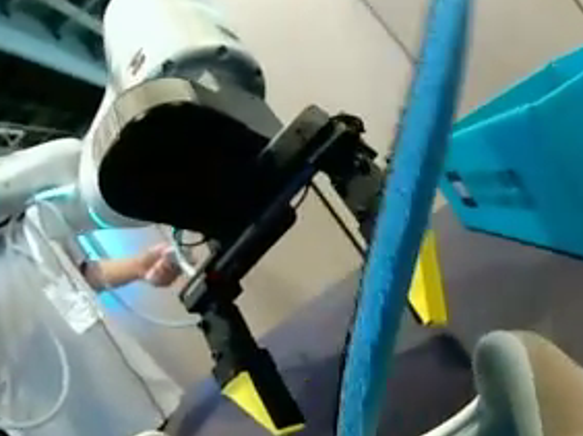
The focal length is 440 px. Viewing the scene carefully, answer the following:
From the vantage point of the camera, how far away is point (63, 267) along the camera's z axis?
0.807 meters

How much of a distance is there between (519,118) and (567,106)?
40mm

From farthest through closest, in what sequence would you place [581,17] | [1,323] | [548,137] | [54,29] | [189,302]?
1. [54,29]
2. [581,17]
3. [1,323]
4. [548,137]
5. [189,302]

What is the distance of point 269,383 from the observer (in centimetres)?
20.0

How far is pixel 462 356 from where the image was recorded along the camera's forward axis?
12.61 inches

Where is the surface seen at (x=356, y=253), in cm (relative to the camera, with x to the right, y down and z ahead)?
(24.4, 13.1, 161.9)

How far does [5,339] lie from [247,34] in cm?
137.6

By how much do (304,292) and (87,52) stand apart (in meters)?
5.803

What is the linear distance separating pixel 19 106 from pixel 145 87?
289.54 inches

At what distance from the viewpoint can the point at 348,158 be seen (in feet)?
0.633

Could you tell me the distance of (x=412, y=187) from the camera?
0.075 metres

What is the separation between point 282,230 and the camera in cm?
23.3

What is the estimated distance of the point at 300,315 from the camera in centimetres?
84.1

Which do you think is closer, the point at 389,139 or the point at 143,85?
the point at 143,85

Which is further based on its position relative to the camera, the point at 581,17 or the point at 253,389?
the point at 581,17

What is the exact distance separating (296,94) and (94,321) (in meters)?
1.142

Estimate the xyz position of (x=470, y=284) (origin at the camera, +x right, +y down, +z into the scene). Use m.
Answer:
(0.192, 0.068, 0.438)

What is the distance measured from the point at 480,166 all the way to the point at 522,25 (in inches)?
62.34

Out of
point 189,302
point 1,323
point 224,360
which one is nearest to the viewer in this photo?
point 224,360

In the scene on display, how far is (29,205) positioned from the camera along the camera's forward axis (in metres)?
0.621

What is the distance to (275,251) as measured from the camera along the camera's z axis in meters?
1.693

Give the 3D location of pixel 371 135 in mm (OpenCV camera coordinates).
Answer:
(305, -331, 1680)
